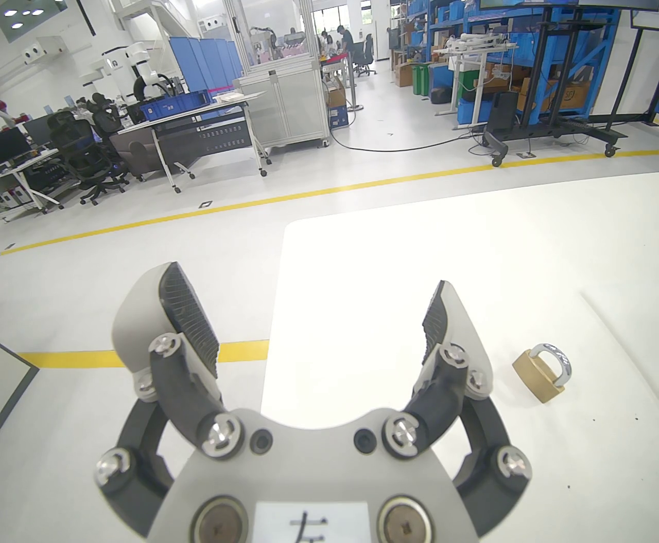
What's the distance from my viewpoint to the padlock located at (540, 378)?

Approximately 23 centimetres

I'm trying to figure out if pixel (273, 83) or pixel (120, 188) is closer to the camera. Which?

Pixel (273, 83)

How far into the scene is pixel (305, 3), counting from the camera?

Approximately 210 centimetres

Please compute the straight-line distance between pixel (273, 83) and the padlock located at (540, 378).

Approximately 323 centimetres

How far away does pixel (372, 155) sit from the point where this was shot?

Approximately 260 centimetres

